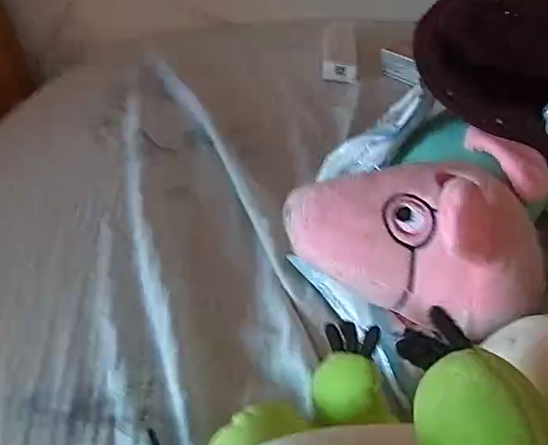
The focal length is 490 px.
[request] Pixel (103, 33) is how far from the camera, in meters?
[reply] 0.601 m
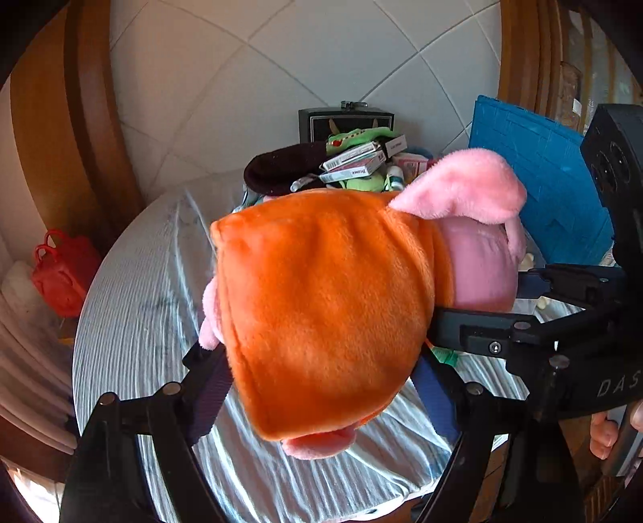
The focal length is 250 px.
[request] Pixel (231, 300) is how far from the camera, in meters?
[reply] 0.071 m
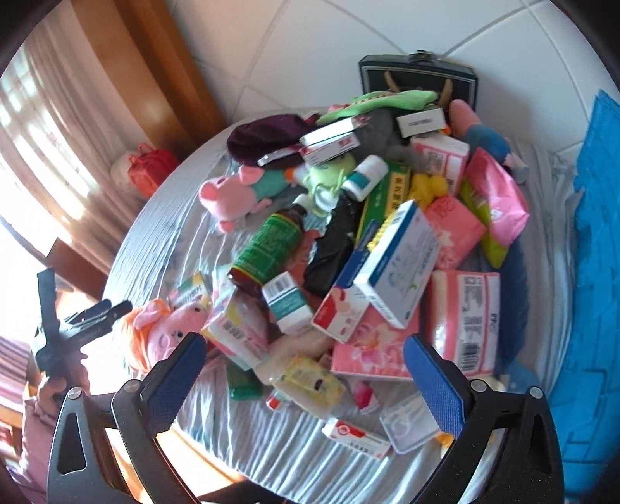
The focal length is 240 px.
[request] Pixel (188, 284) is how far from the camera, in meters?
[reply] 0.362 m
